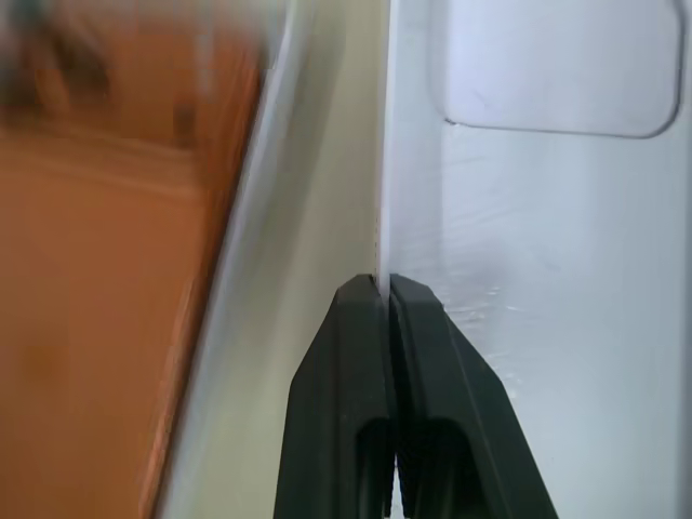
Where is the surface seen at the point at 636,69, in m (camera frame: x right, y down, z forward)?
(0.086, -0.056, 0.123)

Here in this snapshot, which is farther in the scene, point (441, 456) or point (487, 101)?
point (487, 101)

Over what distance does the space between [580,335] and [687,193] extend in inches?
2.19

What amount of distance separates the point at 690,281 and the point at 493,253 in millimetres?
60

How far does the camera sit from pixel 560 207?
0.12 metres

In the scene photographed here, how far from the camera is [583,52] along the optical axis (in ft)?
0.40

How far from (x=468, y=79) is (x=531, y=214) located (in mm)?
42

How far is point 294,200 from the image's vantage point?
0.13 m

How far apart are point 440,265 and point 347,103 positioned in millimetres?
59

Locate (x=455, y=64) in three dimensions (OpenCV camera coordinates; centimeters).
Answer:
(3.2, -5.5, 11.9)

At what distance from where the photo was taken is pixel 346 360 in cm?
6.5

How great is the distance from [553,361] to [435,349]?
0.06 metres

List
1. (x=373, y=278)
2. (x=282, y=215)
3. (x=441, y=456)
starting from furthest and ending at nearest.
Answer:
1. (x=282, y=215)
2. (x=373, y=278)
3. (x=441, y=456)

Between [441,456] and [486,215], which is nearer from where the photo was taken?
[441,456]

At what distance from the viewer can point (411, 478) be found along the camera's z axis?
65 mm

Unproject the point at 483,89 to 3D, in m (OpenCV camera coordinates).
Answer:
(0.040, -0.048, 0.118)

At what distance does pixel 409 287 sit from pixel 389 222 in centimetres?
3.2

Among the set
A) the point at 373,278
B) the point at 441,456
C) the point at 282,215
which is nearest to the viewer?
the point at 441,456

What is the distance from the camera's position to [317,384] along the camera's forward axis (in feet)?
0.21

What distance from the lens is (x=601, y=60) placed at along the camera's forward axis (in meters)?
0.12

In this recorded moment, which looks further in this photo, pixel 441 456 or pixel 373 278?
pixel 373 278

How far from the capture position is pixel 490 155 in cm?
11.7

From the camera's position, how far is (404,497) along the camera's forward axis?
0.07m
